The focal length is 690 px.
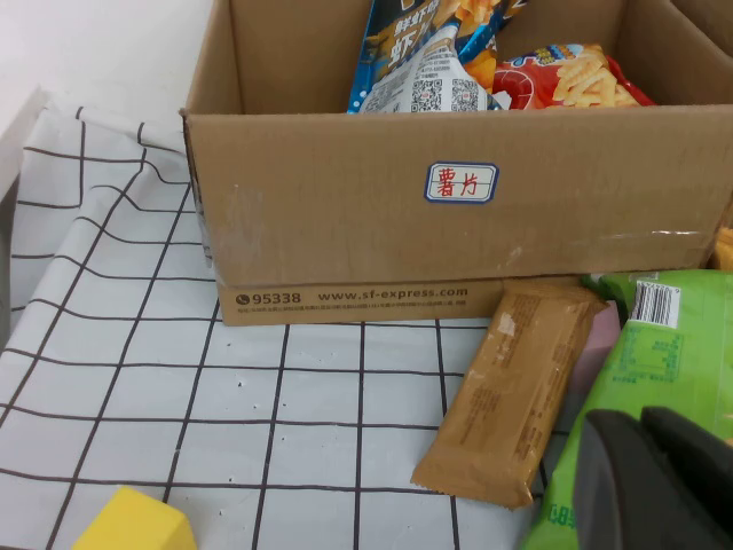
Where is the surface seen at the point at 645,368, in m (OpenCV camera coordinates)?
(0.135, 0.040, 0.332)

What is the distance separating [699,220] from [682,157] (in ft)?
0.159

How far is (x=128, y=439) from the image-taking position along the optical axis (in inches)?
14.61

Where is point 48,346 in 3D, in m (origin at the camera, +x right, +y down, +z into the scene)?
(-0.186, 0.037, 0.413)

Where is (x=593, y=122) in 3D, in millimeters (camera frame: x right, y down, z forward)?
(114, -80, 344)

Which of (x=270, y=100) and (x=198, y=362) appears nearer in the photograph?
(x=198, y=362)

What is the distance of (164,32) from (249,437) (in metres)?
0.329

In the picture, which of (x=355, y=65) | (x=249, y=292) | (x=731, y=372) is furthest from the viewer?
(x=355, y=65)

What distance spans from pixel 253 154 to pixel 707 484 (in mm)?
283

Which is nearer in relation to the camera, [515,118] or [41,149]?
[515,118]

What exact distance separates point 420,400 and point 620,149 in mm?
172

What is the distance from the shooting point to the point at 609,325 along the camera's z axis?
382mm

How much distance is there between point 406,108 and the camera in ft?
1.390

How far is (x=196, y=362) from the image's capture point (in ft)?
1.348

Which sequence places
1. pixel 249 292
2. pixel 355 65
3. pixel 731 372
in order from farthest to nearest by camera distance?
pixel 355 65 → pixel 249 292 → pixel 731 372

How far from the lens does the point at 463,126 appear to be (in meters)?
0.340

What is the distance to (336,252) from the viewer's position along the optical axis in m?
0.392

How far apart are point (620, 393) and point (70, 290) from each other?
329 mm

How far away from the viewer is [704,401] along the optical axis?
0.315 m

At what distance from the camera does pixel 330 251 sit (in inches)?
15.40

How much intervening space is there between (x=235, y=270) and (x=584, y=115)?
20.4cm

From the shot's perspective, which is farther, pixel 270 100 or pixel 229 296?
pixel 270 100

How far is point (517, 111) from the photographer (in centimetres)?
34.4
